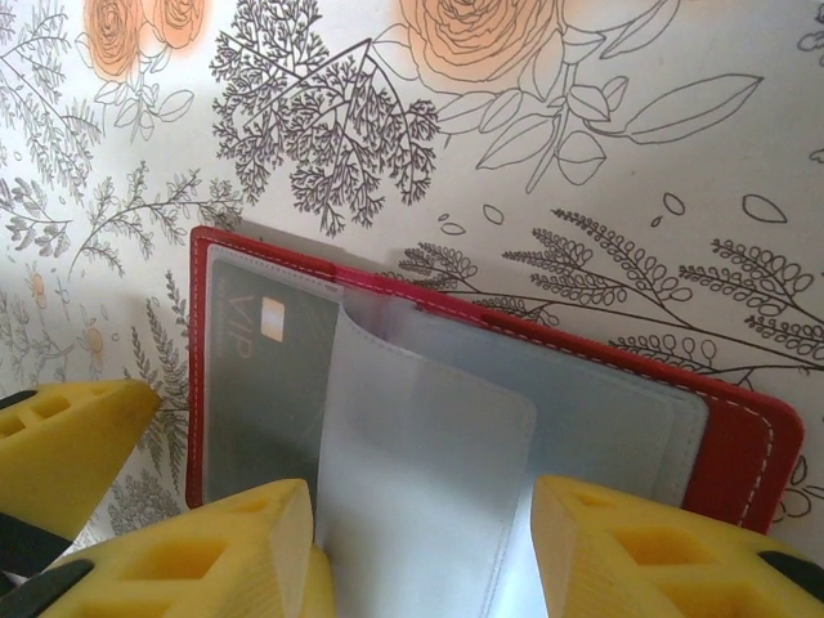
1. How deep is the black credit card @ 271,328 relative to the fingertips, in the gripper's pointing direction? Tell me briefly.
2.2 inches or so.
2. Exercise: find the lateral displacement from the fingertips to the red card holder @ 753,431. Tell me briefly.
Just about 2.2 inches to the right.
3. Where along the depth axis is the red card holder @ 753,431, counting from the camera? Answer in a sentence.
I'd estimate 3.3 inches.
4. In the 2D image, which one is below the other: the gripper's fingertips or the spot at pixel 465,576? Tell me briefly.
The spot at pixel 465,576 appears below the gripper's fingertips in the 2D image.
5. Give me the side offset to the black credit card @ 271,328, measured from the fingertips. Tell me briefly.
For the black credit card @ 271,328: 1.6 inches to the left.
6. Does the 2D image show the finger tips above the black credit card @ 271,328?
No.
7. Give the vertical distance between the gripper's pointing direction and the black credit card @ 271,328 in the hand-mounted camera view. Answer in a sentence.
You need 0.3 inches up.
